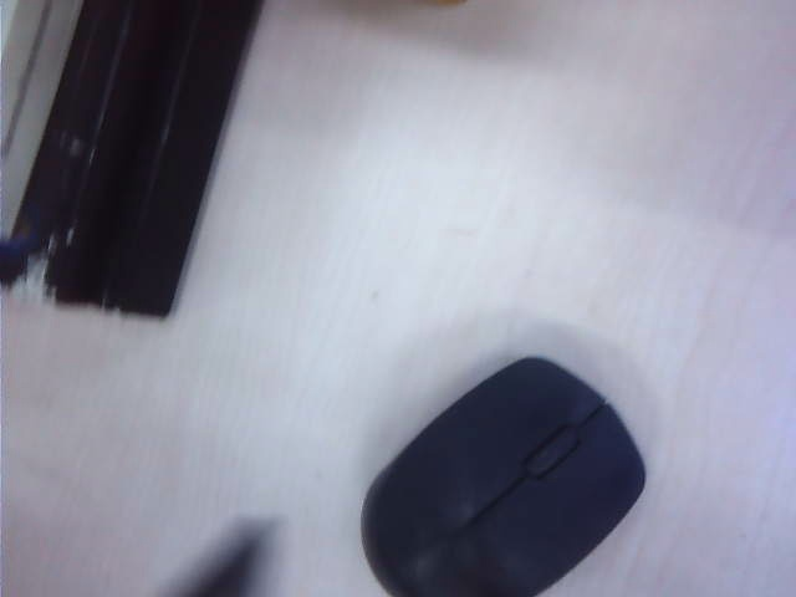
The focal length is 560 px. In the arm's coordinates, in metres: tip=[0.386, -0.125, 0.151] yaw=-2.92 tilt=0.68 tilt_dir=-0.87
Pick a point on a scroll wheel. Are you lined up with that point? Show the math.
Scroll wheel: pixel (562, 444)
Going straight down, the gripper lands at: (473, 445)
Offset right in the picture ≈ 0.027 m
Offset up in the picture ≈ 0.002 m
Picture right, in the arm's axes = (cos(yaw), sin(yaw)) = (cos(-2.92), sin(-2.92)) = (-0.976, -0.220)
Picture up, in the arm's axes = (-sin(yaw), cos(yaw)) = (0.220, -0.976)
Move = offset right × picture right + offset up × picture up = 0.027 × (-0.976, -0.220) + 0.002 × (0.220, -0.976) = (-0.026, -0.008) m
Goal = tip + move = (0.386, -0.125) + (-0.026, -0.008) = (0.360, -0.133) m
Length of the move = √((-0.026)² + (-0.008)²) = 0.027 m
Lined up (within 0.02 m)? 0.027 ≥ 0.02, so no
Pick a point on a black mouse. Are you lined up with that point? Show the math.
Black mouse: pixel (524, 475)
Going straight down, the gripper lands at: (473, 445)
Offset right in the picture ≈ 0.016 m
Offset up in the picture ≈ -0.007 m
Picture right, in the arm's axes = (cos(yaw), sin(yaw)) = (cos(-2.92), sin(-2.92)) = (-0.976, -0.220)
Picture up, in the arm's axes = (-sin(yaw), cos(yaw)) = (0.220, -0.976)
Move = offset right × picture right + offset up × picture up = 0.016 × (-0.976, -0.220) + (-0.007) × (0.220, -0.976) = (-0.017, 0.003) m
Goal = tip + move = (0.386, -0.125) + (-0.017, 0.003) = (0.369, -0.122) m
Length of the move = √((-0.017)² + 0.003²) = 0.017 m
Lined up (within 0.02 m)? 0.017 < 0.02, so yes
